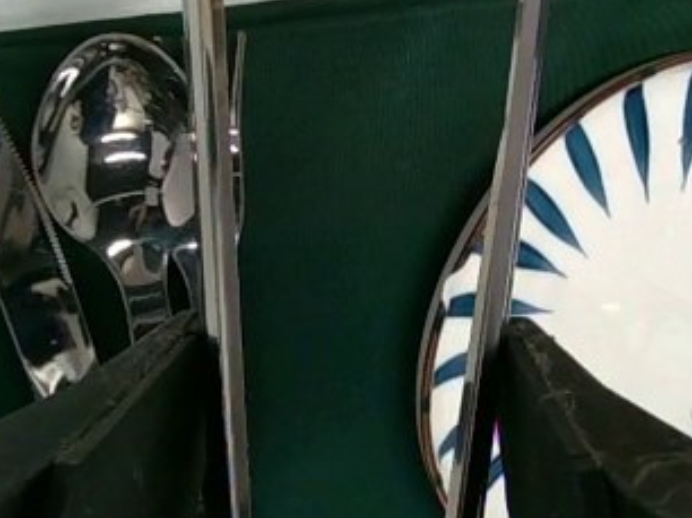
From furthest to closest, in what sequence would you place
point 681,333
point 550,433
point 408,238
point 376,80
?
point 681,333 > point 408,238 > point 376,80 > point 550,433

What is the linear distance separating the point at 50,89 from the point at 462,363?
0.154 m

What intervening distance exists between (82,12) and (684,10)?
176 millimetres

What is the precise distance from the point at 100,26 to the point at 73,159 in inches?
1.30

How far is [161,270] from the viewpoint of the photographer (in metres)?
0.233

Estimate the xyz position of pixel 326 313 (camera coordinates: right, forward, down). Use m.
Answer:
(-0.005, 0.266, 0.016)

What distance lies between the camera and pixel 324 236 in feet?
0.840

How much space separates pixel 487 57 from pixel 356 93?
0.133ft

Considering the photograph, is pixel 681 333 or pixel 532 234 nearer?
pixel 532 234

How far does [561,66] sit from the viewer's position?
260 millimetres

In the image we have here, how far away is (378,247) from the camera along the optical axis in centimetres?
26.4

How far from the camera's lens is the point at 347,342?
0.894 feet

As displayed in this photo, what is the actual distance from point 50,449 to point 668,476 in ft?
0.195

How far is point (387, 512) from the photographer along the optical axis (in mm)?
305

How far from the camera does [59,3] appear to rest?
0.712 ft

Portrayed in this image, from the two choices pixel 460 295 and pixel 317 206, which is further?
pixel 460 295

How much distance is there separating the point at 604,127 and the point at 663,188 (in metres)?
0.038

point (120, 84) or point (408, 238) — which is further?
point (408, 238)

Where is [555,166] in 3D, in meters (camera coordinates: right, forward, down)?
(0.065, 0.273, -0.029)

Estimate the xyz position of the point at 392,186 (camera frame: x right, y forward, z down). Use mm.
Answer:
(14, 258, -21)

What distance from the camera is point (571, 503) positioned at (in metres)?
0.084

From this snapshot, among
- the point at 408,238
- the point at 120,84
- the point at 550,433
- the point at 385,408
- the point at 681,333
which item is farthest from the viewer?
the point at 681,333

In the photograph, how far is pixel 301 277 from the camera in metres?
0.258
